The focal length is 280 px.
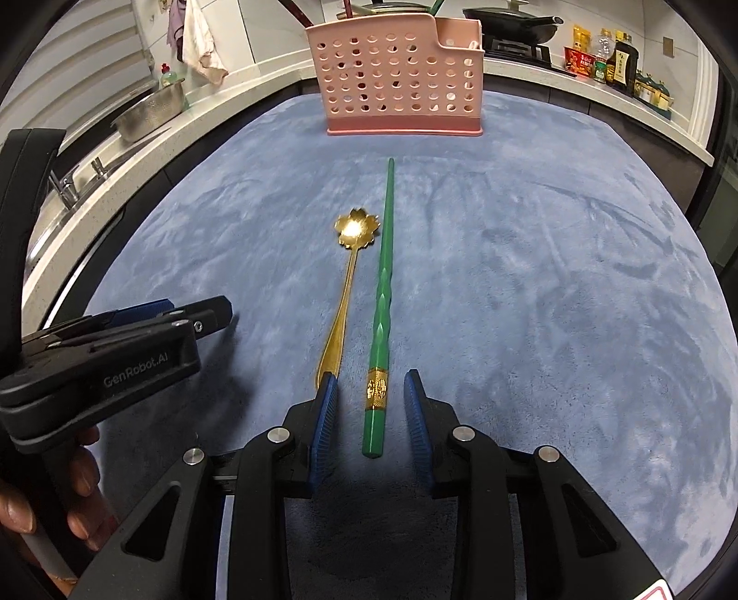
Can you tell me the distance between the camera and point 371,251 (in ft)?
0.577

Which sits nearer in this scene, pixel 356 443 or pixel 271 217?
pixel 356 443

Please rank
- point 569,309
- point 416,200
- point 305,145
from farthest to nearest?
point 305,145 → point 416,200 → point 569,309

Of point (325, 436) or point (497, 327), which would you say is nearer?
point (325, 436)

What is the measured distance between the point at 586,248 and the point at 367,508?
20.6 cm

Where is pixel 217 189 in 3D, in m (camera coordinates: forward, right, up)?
(0.270, -0.174, 0.137)

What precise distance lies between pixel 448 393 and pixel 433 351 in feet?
0.072

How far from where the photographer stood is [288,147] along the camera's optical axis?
0.298 meters

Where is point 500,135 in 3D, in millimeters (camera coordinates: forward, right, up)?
(260, 149, 202)

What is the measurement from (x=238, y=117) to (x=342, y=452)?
25.03 inches

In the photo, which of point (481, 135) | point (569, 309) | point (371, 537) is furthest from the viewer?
point (481, 135)

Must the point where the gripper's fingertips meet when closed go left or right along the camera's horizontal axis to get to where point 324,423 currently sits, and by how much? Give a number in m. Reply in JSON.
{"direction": "left", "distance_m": 0.017}

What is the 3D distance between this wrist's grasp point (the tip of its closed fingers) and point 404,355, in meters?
0.022

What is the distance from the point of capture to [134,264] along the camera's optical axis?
0.226 meters

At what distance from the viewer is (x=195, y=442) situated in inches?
4.78

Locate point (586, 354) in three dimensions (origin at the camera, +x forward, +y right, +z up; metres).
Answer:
(0.118, 0.113, -0.023)

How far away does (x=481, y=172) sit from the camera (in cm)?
21.4

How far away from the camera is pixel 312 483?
0.066 m

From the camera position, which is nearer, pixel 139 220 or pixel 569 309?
pixel 569 309

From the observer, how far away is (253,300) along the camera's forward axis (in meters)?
0.168

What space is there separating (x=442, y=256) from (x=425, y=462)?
122 mm

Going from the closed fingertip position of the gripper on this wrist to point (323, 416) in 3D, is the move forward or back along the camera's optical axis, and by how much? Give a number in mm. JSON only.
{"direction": "back", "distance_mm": 36}

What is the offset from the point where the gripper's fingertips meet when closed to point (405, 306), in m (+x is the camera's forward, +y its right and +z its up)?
(0.021, 0.017, 0.039)

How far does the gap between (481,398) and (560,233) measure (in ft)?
0.445

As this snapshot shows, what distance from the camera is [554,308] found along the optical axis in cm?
13.6

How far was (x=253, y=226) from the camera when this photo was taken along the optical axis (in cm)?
21.1

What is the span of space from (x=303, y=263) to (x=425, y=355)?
0.320 feet
